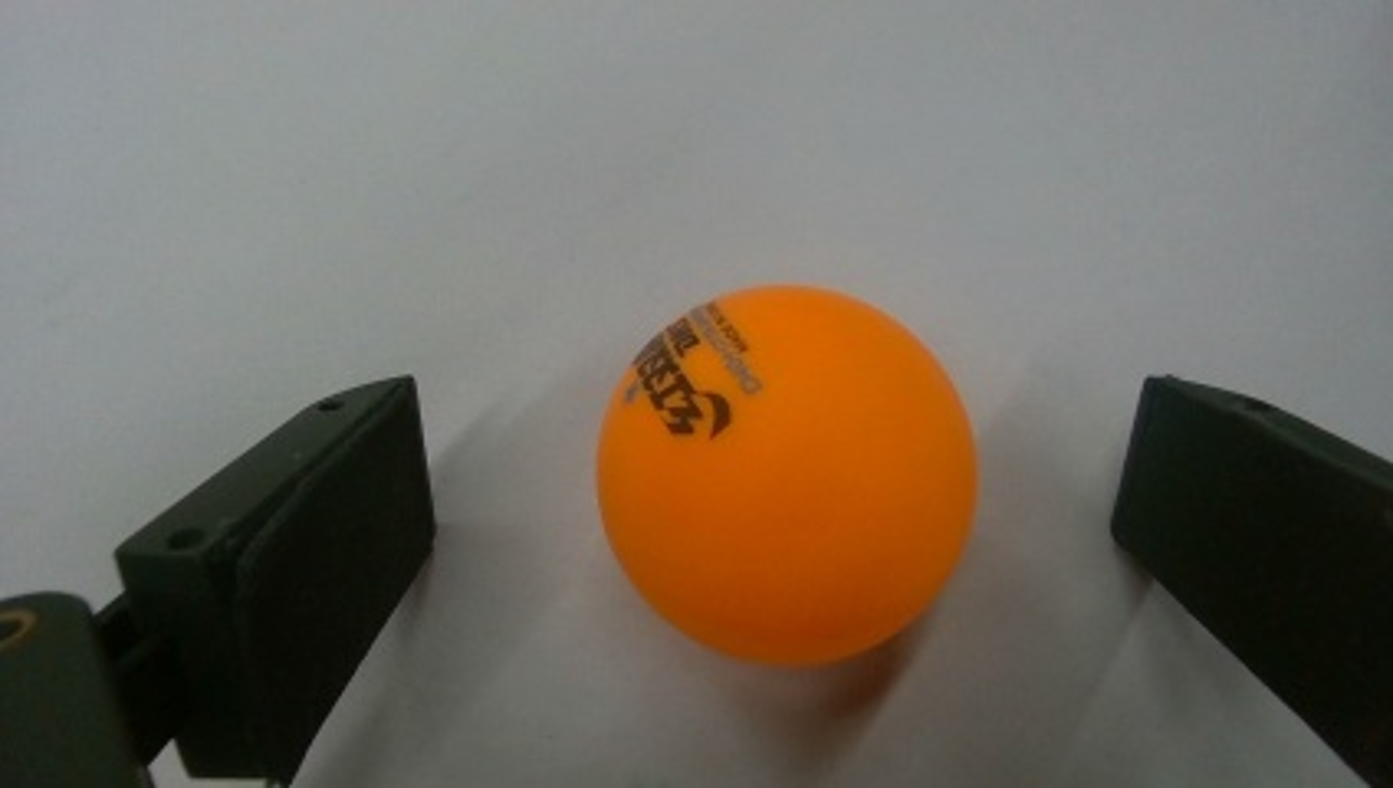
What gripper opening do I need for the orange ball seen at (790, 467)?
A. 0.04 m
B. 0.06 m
A.
